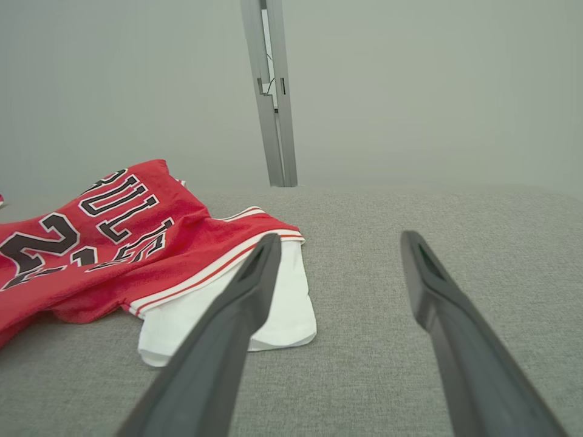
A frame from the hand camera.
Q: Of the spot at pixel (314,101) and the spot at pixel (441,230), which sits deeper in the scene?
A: the spot at pixel (314,101)
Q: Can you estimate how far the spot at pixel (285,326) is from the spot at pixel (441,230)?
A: 0.218 meters
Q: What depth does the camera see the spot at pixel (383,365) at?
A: 0.204 meters
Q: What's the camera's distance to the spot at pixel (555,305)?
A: 0.226 meters
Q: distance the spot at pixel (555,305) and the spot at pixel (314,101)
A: 0.607 meters
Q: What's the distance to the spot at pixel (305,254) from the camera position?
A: 0.314 meters
